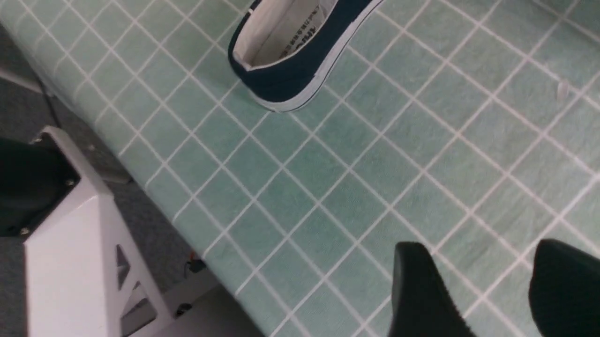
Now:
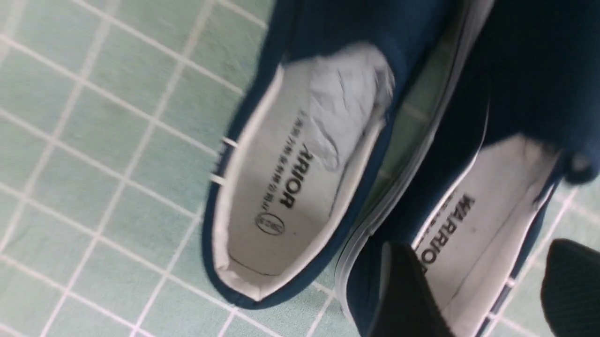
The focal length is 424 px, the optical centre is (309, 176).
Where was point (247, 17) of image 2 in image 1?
out of view
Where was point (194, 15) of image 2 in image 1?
out of view
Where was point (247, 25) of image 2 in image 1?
out of view
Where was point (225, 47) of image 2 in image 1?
out of view
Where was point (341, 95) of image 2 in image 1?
out of view
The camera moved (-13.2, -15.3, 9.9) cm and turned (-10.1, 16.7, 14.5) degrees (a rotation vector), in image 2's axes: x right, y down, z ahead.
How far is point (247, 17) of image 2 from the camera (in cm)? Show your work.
Same point in image 1: out of view, so can't triangulate
Depth ≈ 26.8 cm
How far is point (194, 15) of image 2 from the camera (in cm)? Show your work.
Same point in image 1: out of view, so can't triangulate
Depth ≈ 27.0 cm
